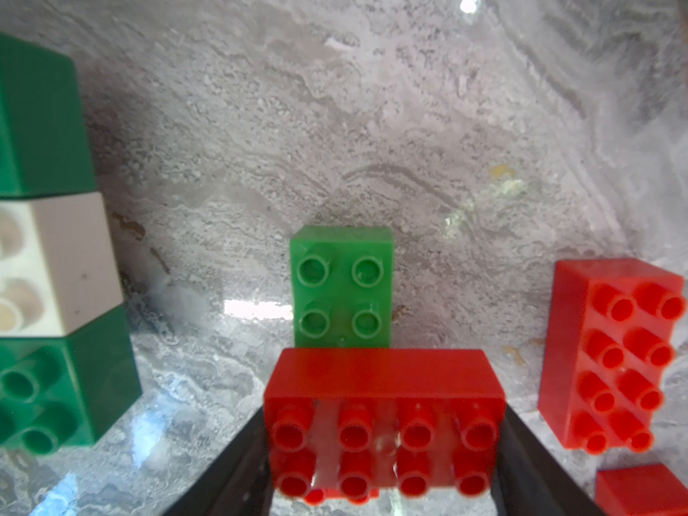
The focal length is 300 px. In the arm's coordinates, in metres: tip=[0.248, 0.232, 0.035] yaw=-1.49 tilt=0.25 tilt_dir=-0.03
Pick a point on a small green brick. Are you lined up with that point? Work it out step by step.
Small green brick: pixel (342, 259)
Going straight down, the gripper lands at: (382, 415)
Error right in the image ≈ -0.011 m
Error up in the image ≈ 0.046 m
Image right, in the arm's axes = (cos(yaw), sin(yaw)) = (cos(-1.49), sin(-1.49)) = (0.081, -0.997)
Image up, in the arm's axes = (-sin(yaw), cos(yaw)) = (0.997, 0.081)
Move = error right × image right + error up × image up = -0.011 × (0.081, -0.997) + 0.046 × (0.997, 0.081) = (0.045, 0.015) m
New position = tip + move = (0.248, 0.232) + (0.045, 0.015) = (0.293, 0.247) m
Distance to move = √(0.045² + 0.015²) = 0.047 m
Lined up (within 0.02 m)? 0.047 ≥ 0.02, so no
